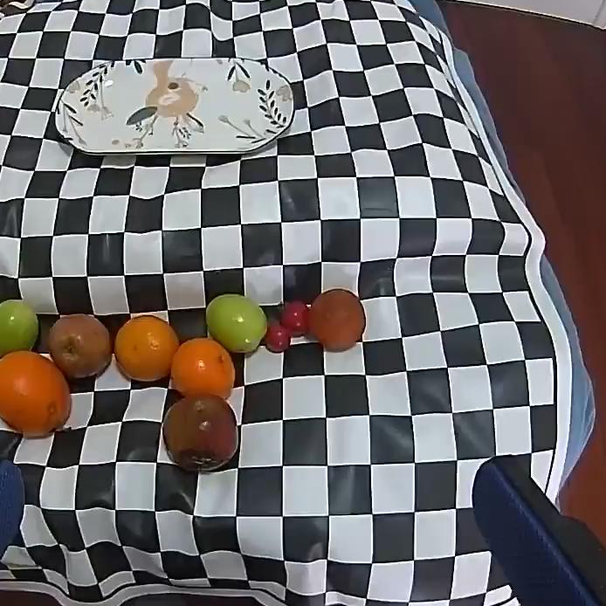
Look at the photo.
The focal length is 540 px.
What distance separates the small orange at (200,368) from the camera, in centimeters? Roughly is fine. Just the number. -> 48
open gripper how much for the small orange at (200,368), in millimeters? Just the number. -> 57
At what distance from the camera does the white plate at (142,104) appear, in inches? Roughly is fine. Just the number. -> 24
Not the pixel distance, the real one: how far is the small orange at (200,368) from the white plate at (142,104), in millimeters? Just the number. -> 330
